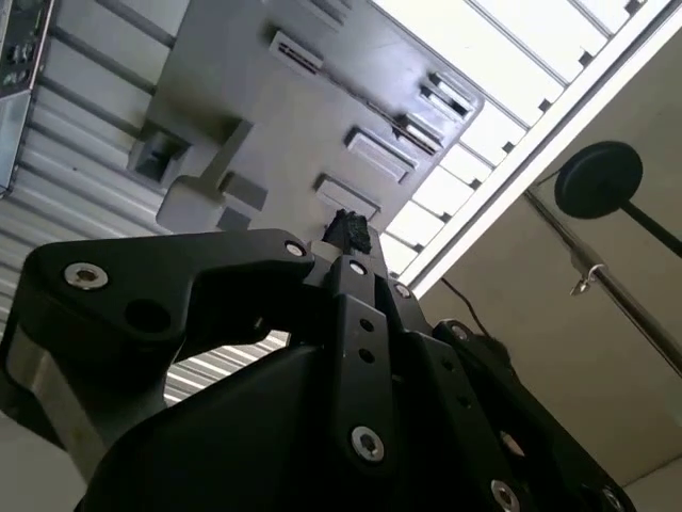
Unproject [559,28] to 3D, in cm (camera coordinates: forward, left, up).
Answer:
(30.0, -15.8, 16.3)

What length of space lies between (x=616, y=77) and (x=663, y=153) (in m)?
1.07

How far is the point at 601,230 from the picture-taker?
130.1 cm

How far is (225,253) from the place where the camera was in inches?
3.68

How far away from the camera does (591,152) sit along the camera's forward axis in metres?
1.12

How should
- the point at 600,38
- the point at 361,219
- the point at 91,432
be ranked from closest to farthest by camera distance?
the point at 91,432, the point at 361,219, the point at 600,38

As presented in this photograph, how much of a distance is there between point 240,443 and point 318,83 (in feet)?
0.97

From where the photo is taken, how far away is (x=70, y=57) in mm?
308

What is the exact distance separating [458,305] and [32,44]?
1352 millimetres

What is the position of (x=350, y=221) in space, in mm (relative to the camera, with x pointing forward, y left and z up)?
(156, -4, 12)

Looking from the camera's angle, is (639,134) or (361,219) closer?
(361,219)

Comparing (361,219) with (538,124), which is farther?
(538,124)

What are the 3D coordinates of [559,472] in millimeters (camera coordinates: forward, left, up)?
(79, -42, -41)

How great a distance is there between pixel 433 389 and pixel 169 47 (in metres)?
0.32

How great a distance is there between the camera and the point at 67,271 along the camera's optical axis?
68 millimetres

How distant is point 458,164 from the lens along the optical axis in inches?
14.01

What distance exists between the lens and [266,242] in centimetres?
10.6

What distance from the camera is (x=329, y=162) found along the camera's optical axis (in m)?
0.35

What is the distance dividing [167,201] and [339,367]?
17.2cm

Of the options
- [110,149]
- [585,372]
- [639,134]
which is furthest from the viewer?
[585,372]

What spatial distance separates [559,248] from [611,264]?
20.6 centimetres

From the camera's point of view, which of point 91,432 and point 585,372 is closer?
point 91,432

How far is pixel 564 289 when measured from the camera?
4.695 feet
